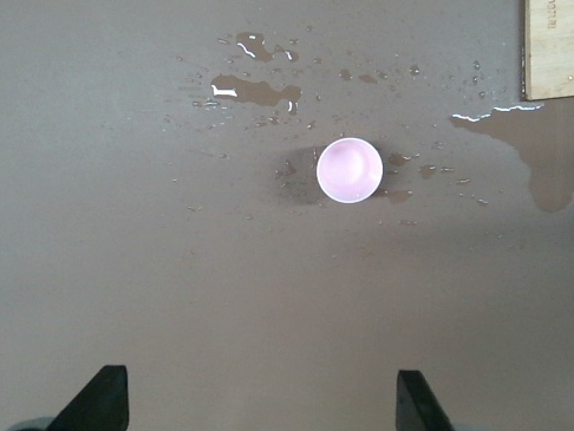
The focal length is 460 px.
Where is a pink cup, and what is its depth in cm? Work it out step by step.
Pixel: (350, 167)
Edge pixels: (317, 170), (382, 170)
Size in pixels = 382 - 317 = 65 px
Real size: about 8.0 cm
Distance = focal length * real size / size in pixels = 460 * 8.0 / 65 = 56.6 cm
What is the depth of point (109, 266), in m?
0.649
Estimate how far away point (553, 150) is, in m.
0.613
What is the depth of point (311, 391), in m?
0.688
